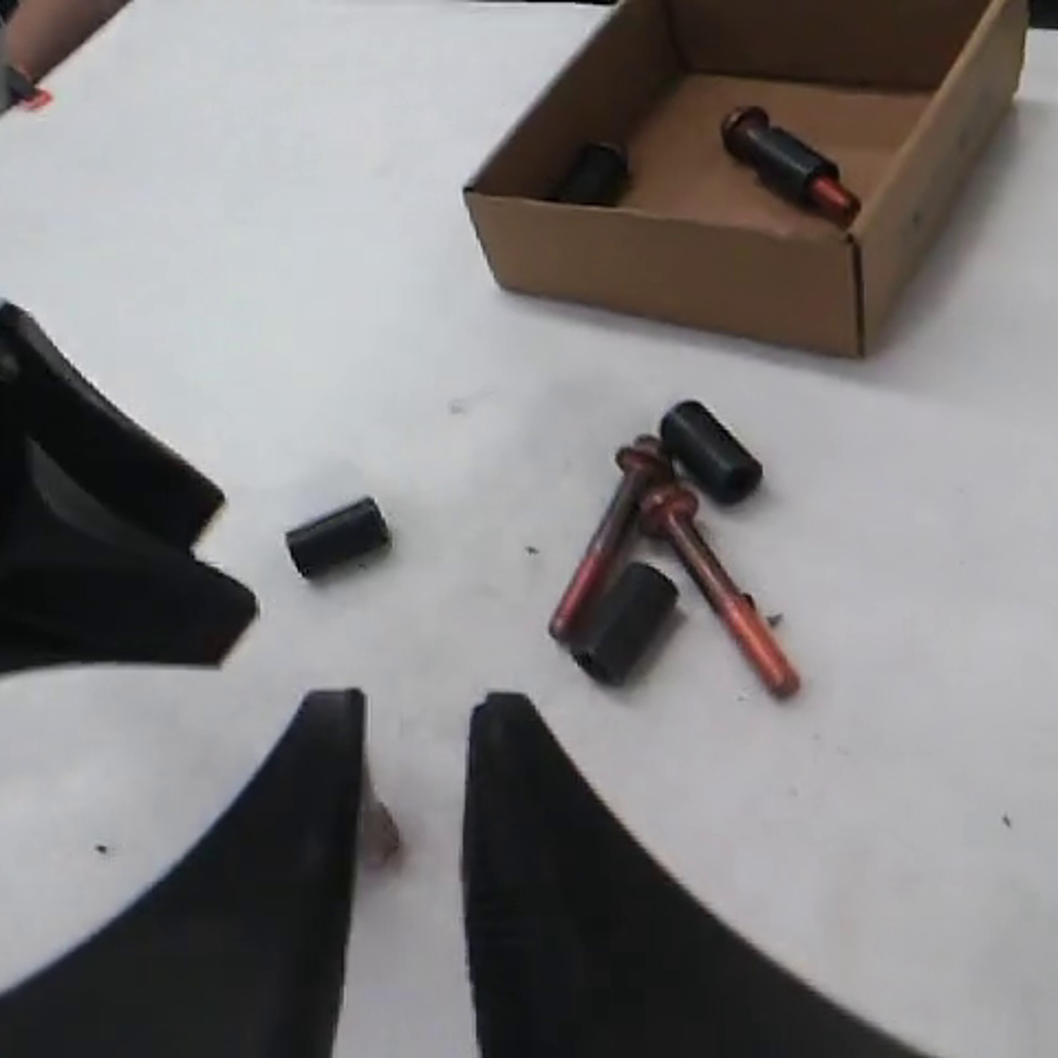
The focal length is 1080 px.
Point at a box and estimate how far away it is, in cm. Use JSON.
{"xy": [730, 245], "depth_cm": 36.1}
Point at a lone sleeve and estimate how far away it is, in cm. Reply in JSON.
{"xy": [589, 170], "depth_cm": 45.1}
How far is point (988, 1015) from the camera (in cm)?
24.4
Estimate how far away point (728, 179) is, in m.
0.444
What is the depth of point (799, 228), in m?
0.409
